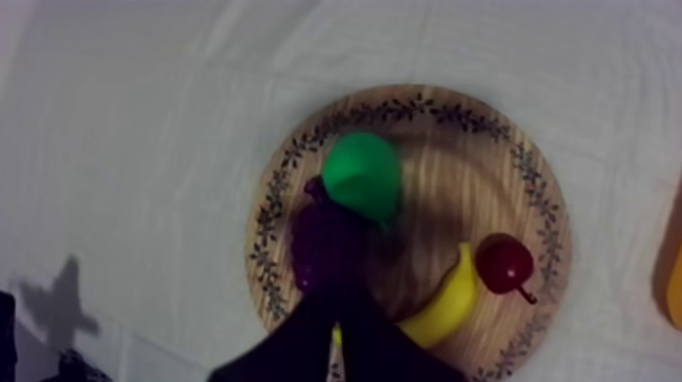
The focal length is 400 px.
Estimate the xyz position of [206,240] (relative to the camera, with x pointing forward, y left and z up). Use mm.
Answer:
(400, 156, -50)

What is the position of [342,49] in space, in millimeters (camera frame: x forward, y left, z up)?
(381, 10, 145)

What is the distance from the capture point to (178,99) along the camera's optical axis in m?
0.414

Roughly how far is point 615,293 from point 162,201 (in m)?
0.495

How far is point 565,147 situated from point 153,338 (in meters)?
0.500

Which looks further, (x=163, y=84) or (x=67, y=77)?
(x=67, y=77)

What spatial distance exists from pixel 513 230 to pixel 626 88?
0.198 metres

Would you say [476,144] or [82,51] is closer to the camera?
[476,144]

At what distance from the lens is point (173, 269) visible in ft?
1.333

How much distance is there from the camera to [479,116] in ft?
1.123

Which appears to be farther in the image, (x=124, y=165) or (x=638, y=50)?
(x=124, y=165)

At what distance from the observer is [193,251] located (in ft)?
1.320

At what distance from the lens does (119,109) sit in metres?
0.432

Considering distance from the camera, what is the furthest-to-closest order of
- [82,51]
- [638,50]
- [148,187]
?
[82,51] → [148,187] → [638,50]

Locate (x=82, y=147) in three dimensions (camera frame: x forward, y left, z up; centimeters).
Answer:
(44.2, 36.6, 6.1)

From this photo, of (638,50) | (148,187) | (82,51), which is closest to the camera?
(638,50)

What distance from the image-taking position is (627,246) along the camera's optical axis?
32.2cm

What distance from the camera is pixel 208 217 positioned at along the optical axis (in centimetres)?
40.0

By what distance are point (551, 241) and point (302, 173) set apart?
242 millimetres

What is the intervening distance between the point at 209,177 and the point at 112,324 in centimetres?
24.6

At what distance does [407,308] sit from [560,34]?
31.7 centimetres

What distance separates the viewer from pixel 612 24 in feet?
1.082

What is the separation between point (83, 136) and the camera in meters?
0.443
